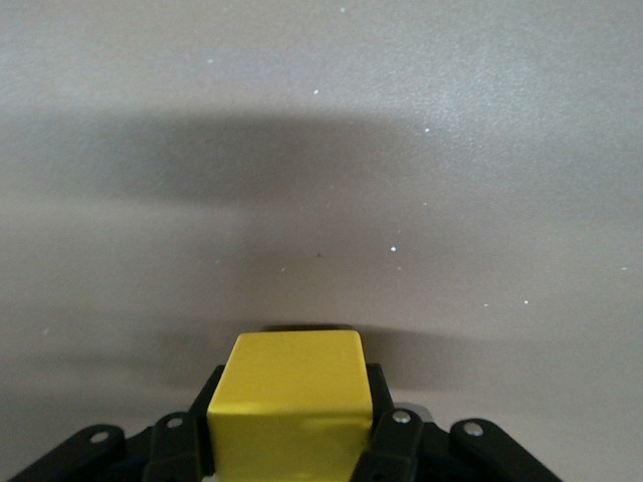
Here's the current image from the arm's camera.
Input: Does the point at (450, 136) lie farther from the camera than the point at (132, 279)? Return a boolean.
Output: false
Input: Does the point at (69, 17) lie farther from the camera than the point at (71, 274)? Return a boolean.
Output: false
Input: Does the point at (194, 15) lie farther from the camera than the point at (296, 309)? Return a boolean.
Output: false
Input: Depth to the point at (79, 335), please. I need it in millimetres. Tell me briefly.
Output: The depth is 169 millimetres.
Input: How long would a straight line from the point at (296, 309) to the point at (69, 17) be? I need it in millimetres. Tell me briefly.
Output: 133 millimetres or so.
